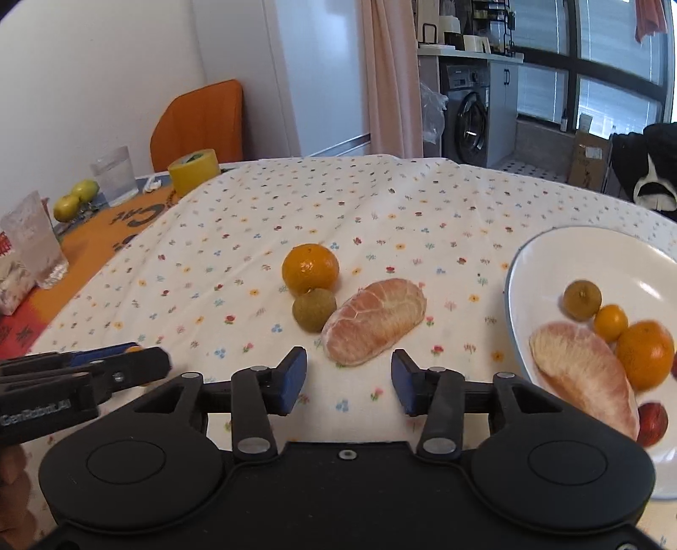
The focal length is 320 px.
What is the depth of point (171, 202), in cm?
41.5
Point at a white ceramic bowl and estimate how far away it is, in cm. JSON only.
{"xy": [600, 257], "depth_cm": 18.2}
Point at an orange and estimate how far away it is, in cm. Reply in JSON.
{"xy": [311, 266], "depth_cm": 20.5}
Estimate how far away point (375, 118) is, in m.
1.024
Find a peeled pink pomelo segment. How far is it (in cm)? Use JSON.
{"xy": [367, 325], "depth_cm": 16.8}
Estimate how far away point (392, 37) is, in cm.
85.2
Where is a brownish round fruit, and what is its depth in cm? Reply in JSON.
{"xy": [582, 300], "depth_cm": 15.6}
